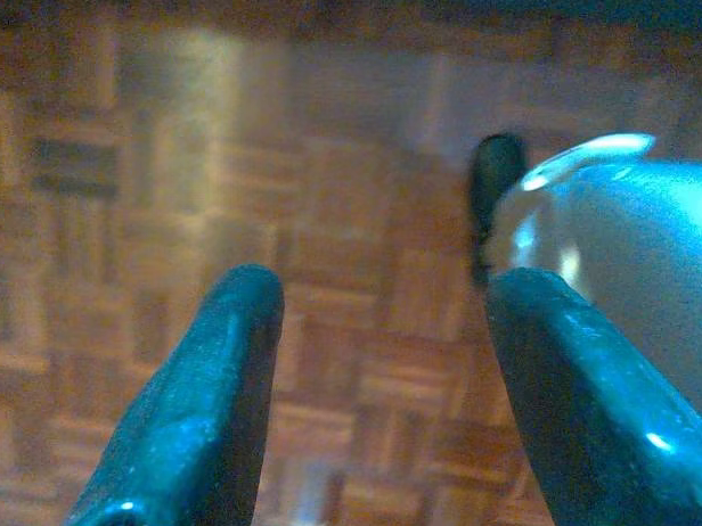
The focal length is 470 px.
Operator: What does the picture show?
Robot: Two dark bluish gripper fingers are over a brown parquet surface, with a shiny silvery object and a dark elongated part on the right.
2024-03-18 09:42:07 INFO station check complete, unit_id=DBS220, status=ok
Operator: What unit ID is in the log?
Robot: DBS220
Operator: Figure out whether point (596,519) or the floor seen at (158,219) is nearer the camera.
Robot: point (596,519)
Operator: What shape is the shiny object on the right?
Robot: Rounded, with a curved rim
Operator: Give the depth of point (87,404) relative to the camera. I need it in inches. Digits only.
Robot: 28.7
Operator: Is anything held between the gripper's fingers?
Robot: No, nothing is between them
